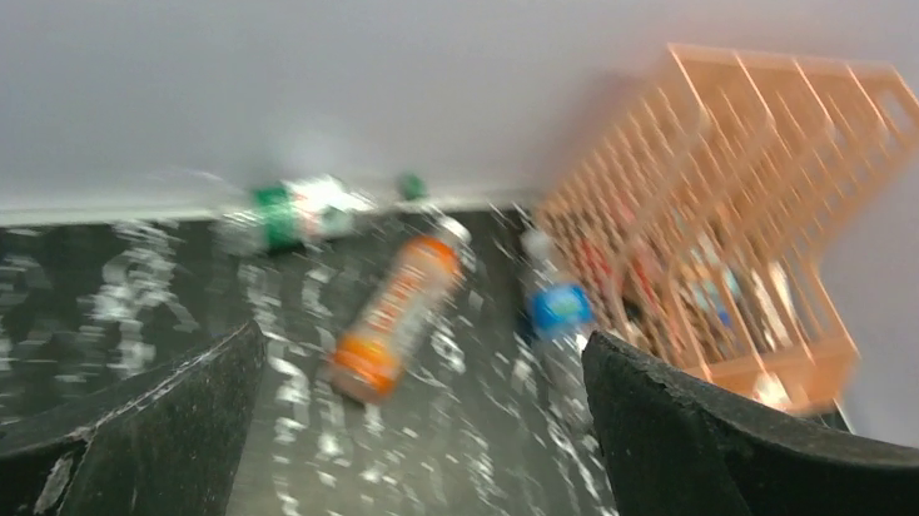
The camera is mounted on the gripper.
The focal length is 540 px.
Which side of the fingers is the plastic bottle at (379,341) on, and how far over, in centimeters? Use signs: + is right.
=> -4.4
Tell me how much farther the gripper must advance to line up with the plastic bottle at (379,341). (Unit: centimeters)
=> 19.3
